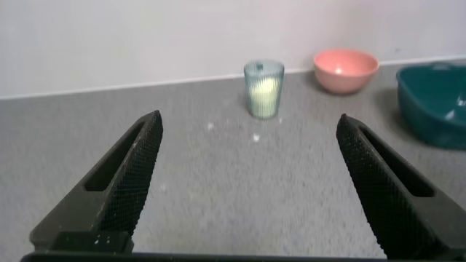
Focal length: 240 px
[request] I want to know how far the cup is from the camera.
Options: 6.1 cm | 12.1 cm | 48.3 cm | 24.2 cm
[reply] 48.3 cm
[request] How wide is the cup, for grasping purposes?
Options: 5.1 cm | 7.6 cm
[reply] 7.6 cm
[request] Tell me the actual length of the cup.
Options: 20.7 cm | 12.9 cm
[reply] 12.9 cm
